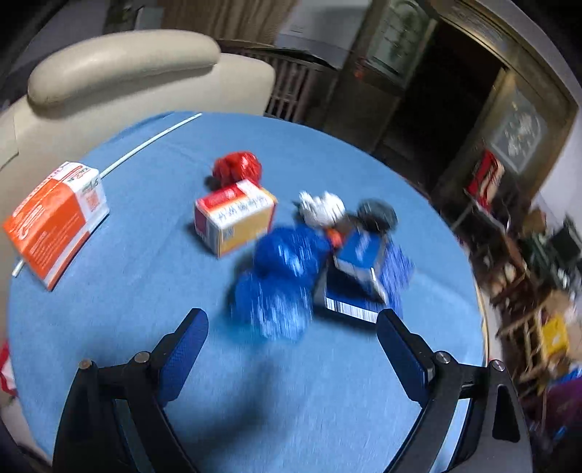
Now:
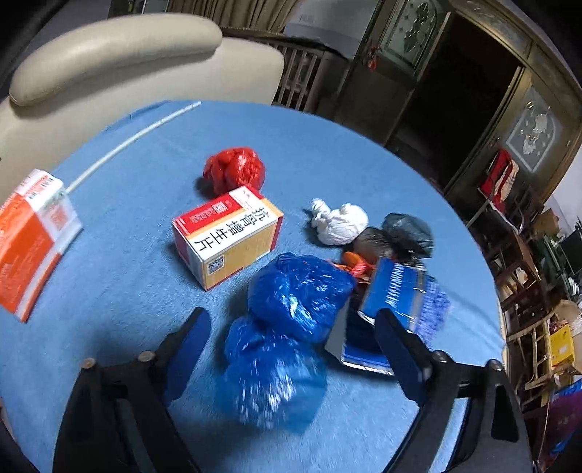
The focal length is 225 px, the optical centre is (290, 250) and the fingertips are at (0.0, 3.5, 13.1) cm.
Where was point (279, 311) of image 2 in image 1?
[276, 259]
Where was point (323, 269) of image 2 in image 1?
[308, 233]
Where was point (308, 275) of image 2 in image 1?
[297, 237]
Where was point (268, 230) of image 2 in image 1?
[266, 212]
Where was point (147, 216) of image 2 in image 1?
[164, 205]
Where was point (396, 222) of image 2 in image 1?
[365, 203]
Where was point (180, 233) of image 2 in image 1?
[200, 211]
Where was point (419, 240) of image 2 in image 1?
[383, 215]
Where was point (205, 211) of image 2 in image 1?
[219, 195]
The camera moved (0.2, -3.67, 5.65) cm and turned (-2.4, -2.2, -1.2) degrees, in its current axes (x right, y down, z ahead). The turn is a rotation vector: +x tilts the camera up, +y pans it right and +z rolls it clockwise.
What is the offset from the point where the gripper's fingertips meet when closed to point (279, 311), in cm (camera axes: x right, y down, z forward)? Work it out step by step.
In image 1: (276, 259)
Lens distortion: small
Without the rotation = (276, 259) rotated by (2.4, 2.2, 1.2) degrees = (285, 249)
Shift in y = 249 - 311 = -62 px
Pixels from centre = 249 - 250 = -1 px
Depth = (focal length × move down - pixels from centre × move ahead) / shift = (225 × (-3.67) - (-1) × 5.65) / (-62) = (-825.75 - (-5.65)) / (-62) = -820.1 / (-62) = 13.2 cm
Right of the camera = (x - centre x) × depth / focal length = (279 - 290) × 13.2 / 225 = -0.6 cm
Down from the camera = (y - centre y) × depth / focal length = (311 - 250) × 13.2 / 225 = 3.6 cm
Offset = (right, down, depth) - fingertips = (-0.6, 3.6, 13.2) - (0.0, 3.5, 13.1) = (-0.6, 0.1, 0.1) cm
Is that point where the fingertips would close? yes
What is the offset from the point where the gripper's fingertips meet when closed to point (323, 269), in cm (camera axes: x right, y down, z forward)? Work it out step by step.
In image 1: (308, 233)
Lens distortion: small
Without the rotation = (308, 233) rotated by (2.4, 2.2, 1.2) degrees = (317, 224)
Shift in y = 224 - 269 = -45 px
Pixels from centre = 224 - 250 = -26 px
Depth = (focal length × move down - pixels from centre × move ahead) / shift = (225 × (-3.67) - (-26) × 5.65) / (-45) = (-825.75 - (-146.9)) / (-45) = -678.85 / (-45) = 15.1 cm
Right of the camera = (x - centre x) × depth / focal length = (323 - 290) × 15.1 / 225 = 2.2 cm
Down from the camera = (y - centre y) × depth / focal length = (269 - 250) × 15.1 / 225 = 1.3 cm
Offset = (right, down, depth) - fingertips = (2.2, 1.3, 15.1) - (0.0, 3.5, 13.1) = (2.2, -2.2, 2.0) cm
Is that point where the fingertips would close? no
